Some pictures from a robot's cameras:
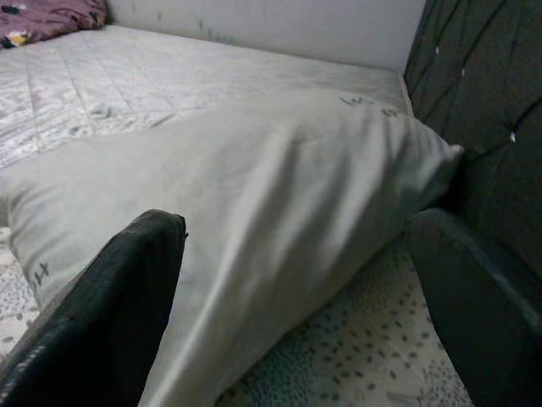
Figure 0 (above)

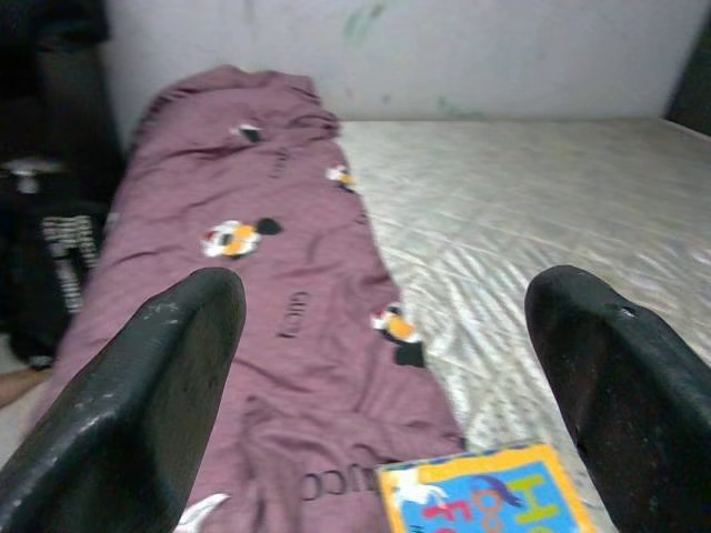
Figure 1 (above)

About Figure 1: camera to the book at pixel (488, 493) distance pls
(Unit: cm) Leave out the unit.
40

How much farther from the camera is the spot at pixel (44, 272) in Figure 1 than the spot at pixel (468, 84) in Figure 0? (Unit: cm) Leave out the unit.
39

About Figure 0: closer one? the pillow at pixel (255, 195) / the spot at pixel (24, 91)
pillow at pixel (255, 195)

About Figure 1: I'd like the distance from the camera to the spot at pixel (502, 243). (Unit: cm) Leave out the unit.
80

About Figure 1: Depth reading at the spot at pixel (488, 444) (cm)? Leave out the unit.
46

